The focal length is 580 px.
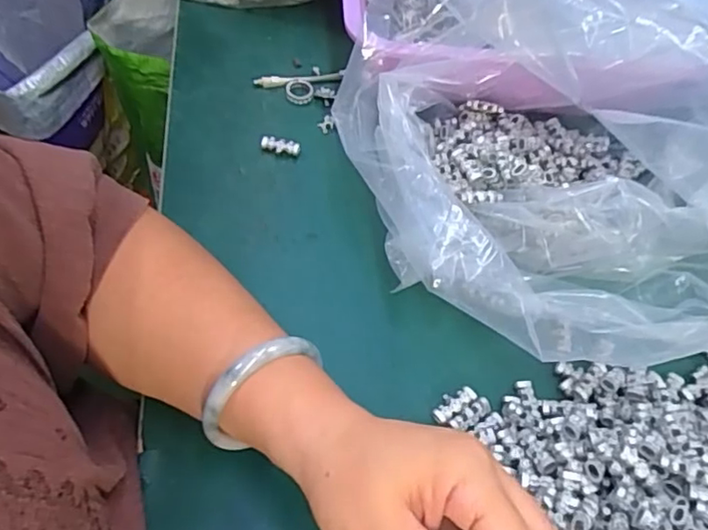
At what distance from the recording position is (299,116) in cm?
48.3

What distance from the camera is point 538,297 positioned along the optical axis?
36.9cm

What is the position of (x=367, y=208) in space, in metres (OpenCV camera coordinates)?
(0.010, -0.043, 0.446)

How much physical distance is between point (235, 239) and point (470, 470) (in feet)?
0.823

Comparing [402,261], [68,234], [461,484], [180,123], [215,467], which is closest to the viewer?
[461,484]

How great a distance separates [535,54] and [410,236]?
0.497ft

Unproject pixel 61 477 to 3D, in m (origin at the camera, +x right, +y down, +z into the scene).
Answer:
(-0.118, 0.085, 0.235)

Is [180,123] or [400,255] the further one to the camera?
[180,123]

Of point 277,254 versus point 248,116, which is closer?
point 277,254

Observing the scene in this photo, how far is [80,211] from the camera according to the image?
285mm

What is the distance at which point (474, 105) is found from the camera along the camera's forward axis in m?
0.466

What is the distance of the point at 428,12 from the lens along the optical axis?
392mm

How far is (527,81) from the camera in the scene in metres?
0.460

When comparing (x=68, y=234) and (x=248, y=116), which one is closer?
(x=68, y=234)

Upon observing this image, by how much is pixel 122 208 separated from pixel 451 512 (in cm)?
23.0

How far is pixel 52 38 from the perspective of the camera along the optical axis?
93.8 cm

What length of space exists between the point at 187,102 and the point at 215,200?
99 millimetres

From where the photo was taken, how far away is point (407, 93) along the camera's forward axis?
0.418 meters

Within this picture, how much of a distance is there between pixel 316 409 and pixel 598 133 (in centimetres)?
36.9

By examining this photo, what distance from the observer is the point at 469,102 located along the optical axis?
18.36 inches

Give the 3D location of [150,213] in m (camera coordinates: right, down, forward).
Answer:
(-0.118, -0.030, 0.335)

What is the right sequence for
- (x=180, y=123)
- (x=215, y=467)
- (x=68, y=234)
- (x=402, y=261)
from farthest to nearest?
1. (x=180, y=123)
2. (x=402, y=261)
3. (x=215, y=467)
4. (x=68, y=234)

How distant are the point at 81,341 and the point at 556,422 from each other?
0.900ft
